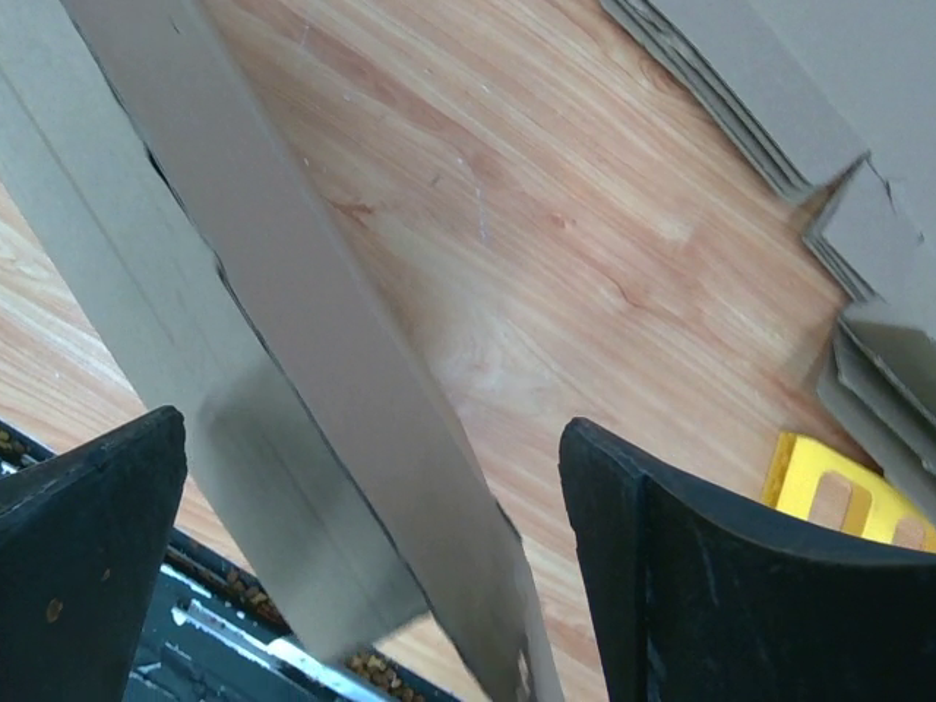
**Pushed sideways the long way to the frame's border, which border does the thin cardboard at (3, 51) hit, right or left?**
right

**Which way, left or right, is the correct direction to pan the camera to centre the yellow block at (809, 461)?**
right

